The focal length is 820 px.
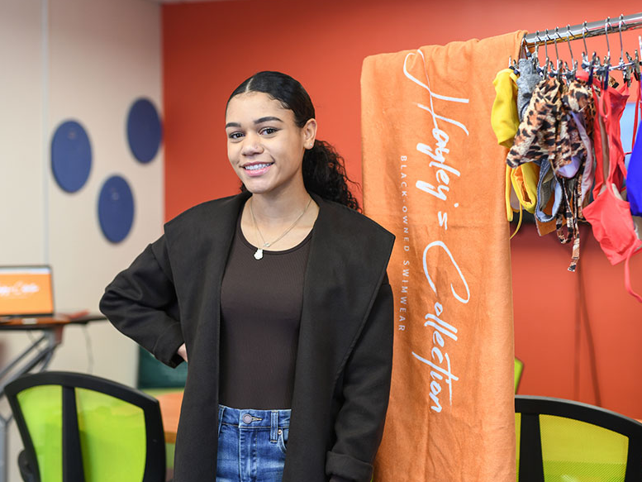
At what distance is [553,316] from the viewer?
429 cm

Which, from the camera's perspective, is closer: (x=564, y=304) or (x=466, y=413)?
(x=466, y=413)

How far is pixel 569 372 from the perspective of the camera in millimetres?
4269

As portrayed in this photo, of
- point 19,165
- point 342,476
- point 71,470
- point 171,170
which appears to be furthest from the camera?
point 171,170

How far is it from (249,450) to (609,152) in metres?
0.97

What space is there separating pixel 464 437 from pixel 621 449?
42cm

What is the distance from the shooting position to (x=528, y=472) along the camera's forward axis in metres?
2.07

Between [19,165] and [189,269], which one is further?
[19,165]

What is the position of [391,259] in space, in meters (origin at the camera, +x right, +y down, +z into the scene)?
(0.17, 0.04, 1.99)

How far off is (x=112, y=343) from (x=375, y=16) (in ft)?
7.99

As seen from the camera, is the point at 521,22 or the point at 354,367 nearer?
the point at 354,367

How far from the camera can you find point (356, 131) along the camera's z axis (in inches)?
183

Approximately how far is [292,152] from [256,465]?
69cm

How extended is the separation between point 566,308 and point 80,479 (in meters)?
2.73

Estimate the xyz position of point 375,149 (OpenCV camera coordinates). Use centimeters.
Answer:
(13, -22, 200)

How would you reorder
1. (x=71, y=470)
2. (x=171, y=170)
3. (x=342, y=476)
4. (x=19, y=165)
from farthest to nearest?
(x=171, y=170) → (x=19, y=165) → (x=71, y=470) → (x=342, y=476)

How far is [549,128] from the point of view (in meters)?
1.51

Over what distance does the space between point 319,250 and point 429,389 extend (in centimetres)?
42

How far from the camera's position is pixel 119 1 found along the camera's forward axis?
16.0ft

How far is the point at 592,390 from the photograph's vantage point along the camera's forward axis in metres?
4.23

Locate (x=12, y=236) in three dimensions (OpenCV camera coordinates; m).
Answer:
(-1.57, -0.02, 4.14)

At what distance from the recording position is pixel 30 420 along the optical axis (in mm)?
2478

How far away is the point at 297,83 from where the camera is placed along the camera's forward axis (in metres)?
1.89
